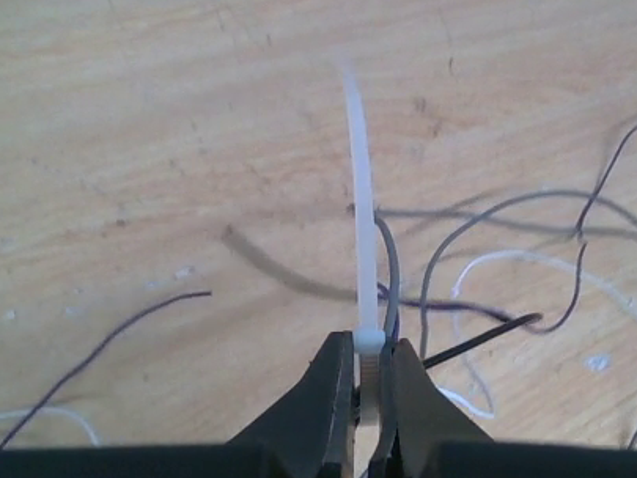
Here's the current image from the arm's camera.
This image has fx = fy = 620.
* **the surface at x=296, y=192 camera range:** 341 mm.
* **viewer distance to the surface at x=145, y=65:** 370 mm.
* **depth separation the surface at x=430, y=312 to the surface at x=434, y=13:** 106 mm.
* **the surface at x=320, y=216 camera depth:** 336 mm.
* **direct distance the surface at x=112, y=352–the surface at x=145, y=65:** 173 mm.
